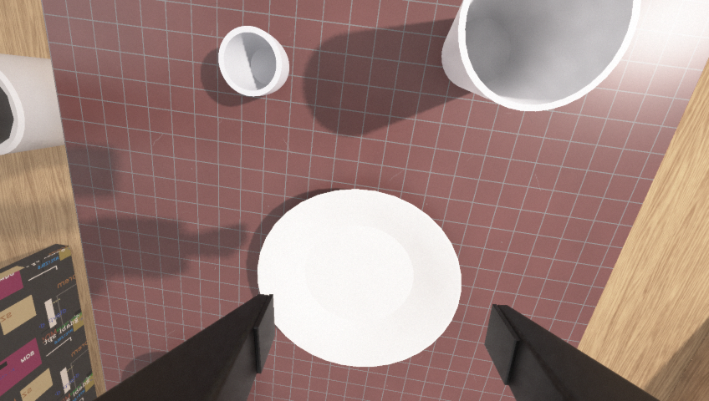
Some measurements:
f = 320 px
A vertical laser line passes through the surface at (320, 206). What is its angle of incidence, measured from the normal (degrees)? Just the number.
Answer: 29
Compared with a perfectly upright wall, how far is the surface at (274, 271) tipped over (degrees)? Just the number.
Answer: 61
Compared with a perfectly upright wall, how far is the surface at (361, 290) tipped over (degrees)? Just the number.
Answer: 90
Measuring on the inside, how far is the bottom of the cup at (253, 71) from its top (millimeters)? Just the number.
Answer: 37
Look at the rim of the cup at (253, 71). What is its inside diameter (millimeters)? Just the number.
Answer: 39
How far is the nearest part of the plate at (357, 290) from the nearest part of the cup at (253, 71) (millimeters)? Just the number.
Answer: 89
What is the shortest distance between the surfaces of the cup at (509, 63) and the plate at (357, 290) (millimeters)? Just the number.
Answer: 97
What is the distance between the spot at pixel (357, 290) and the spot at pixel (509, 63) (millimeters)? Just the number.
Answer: 240
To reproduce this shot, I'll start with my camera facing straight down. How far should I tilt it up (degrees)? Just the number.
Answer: 19
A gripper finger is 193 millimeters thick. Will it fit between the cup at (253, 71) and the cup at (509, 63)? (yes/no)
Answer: no
